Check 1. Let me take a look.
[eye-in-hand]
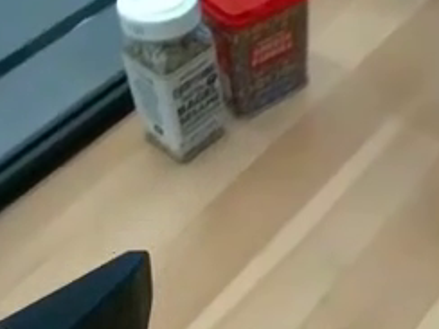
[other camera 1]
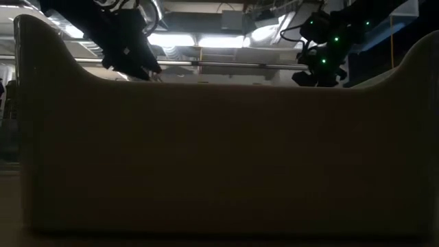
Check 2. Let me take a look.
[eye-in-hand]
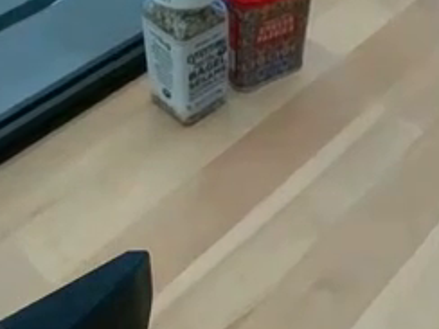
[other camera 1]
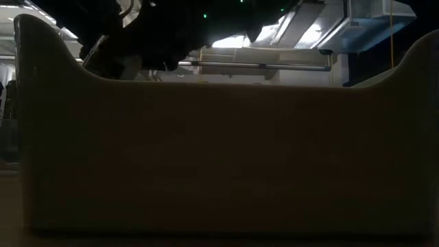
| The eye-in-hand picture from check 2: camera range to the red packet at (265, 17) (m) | 0.403 |
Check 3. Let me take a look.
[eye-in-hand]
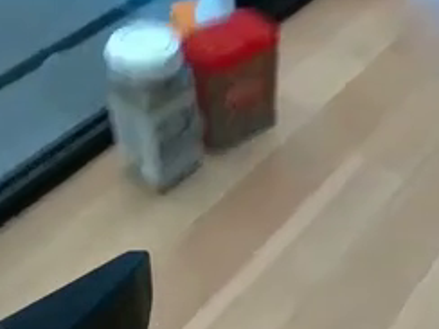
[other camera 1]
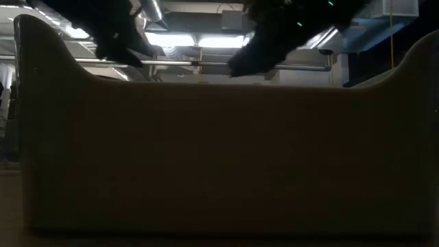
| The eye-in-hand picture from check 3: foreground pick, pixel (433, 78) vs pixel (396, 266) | pixel (396, 266) |
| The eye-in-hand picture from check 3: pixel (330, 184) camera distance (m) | 0.412 |
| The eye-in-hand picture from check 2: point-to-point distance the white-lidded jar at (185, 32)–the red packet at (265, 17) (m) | 0.069 |
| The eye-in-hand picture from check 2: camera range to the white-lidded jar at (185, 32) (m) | 0.363 |
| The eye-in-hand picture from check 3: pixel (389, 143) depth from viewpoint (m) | 0.437 |
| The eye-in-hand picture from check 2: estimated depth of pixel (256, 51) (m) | 0.422 |
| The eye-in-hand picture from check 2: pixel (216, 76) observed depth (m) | 0.405 |
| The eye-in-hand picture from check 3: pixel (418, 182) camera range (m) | 0.407 |
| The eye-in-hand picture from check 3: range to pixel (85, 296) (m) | 0.086 |
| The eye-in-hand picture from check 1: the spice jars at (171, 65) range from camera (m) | 0.330 |
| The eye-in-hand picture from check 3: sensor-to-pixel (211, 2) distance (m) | 1.664 |
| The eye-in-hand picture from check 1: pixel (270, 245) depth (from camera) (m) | 0.336 |
